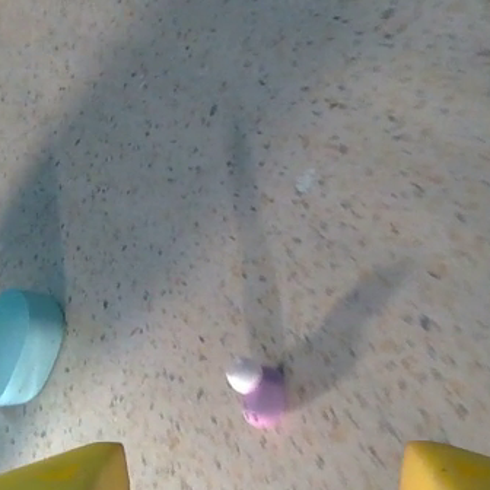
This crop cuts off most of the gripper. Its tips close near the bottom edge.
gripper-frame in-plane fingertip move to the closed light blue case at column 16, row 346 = left: 11.5 centimetres, down: 8.5 centimetres
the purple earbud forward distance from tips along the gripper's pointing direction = 9.2 centimetres
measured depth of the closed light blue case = 27.1 centimetres
